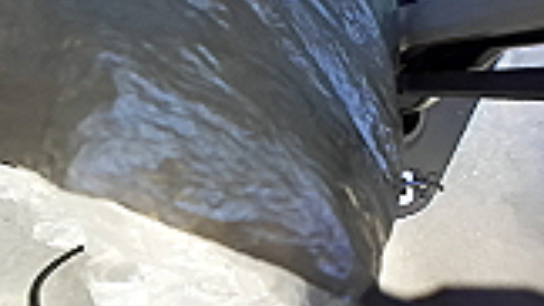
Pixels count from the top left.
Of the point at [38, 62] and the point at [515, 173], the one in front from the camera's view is the point at [38, 62].
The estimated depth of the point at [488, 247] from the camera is 118.0 cm.
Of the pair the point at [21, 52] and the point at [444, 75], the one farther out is the point at [444, 75].
